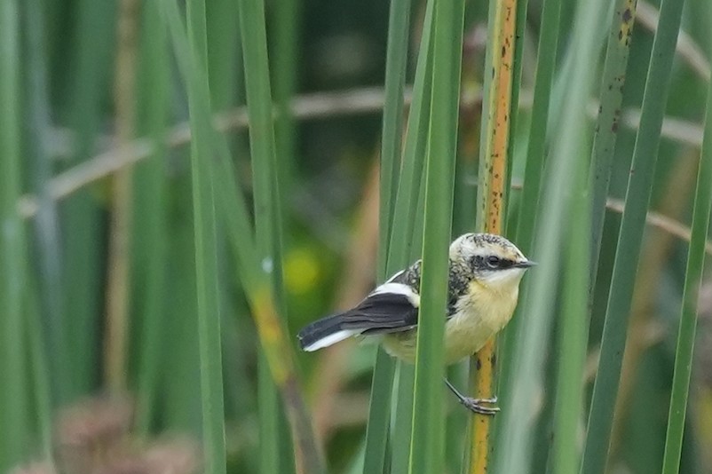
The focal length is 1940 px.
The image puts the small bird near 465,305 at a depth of 946 millimeters.
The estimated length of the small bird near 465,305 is 115 millimeters.
